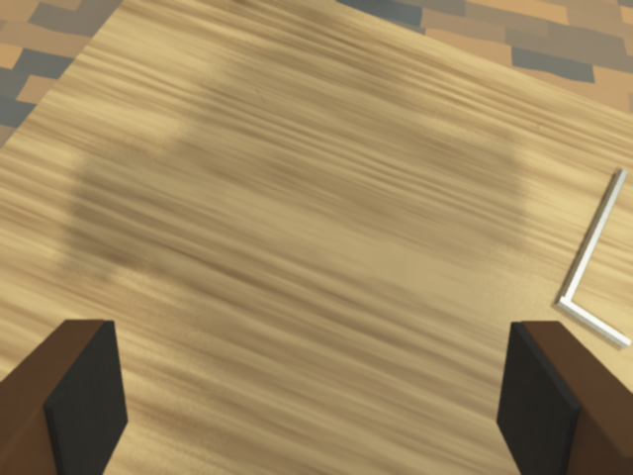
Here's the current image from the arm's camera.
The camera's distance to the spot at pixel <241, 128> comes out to 8 inches.
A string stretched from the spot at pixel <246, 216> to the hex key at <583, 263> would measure 5 inches.
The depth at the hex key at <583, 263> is 7 inches.
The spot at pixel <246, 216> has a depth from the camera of 7 inches.
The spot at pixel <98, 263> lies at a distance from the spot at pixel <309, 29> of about 5 inches.
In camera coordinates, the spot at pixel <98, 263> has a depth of 7 inches.
